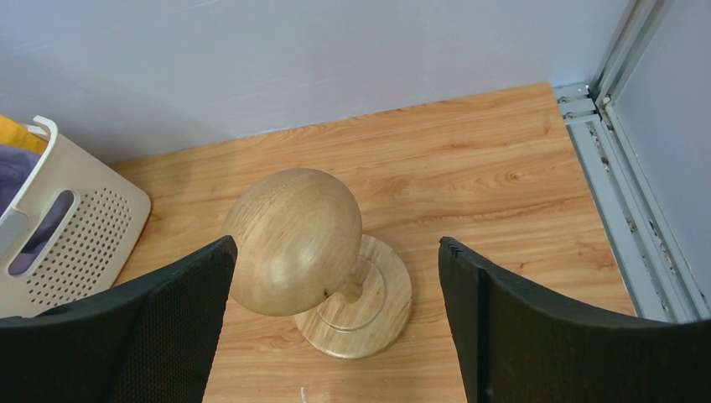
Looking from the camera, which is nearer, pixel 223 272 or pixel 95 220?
pixel 223 272

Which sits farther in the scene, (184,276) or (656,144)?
(656,144)

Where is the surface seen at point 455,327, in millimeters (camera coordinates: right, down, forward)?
(36, 45, 126)

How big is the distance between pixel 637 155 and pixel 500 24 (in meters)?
0.27

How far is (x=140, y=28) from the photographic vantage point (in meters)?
0.44

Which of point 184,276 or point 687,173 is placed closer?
point 184,276

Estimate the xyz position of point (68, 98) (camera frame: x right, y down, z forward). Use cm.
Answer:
(-43.2, -15.3, 54.3)

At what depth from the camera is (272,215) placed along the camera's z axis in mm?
271

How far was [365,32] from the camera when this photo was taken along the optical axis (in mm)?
456

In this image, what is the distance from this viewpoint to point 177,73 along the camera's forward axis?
0.51 m

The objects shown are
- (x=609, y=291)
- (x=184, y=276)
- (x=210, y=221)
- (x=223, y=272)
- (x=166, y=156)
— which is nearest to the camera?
(x=184, y=276)

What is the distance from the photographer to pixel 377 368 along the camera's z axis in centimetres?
42.0

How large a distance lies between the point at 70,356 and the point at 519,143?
0.54 metres

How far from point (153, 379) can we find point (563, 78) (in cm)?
61.7

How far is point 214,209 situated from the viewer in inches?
22.93

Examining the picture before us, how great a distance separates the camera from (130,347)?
0.08m

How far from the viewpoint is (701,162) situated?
1.267ft

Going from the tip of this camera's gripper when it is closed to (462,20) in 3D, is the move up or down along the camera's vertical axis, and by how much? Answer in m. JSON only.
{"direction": "up", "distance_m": 0.241}

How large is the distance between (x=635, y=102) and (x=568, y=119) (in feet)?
0.26

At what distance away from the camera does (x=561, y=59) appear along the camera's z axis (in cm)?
50.0

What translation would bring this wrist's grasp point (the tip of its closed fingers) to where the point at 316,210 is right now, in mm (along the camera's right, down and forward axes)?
(-20, -11, 120)

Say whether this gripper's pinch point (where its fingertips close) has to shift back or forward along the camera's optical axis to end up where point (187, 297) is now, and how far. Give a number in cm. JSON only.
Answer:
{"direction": "back", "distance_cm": 4.5}

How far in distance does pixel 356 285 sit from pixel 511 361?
1.158 feet

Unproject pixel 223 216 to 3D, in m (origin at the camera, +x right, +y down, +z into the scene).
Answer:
(-0.204, 0.027, 0.571)

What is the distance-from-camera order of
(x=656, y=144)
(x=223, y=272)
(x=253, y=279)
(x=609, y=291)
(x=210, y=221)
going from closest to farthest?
(x=223, y=272), (x=253, y=279), (x=609, y=291), (x=656, y=144), (x=210, y=221)

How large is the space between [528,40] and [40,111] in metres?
0.74

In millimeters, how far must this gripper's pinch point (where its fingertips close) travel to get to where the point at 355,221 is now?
128
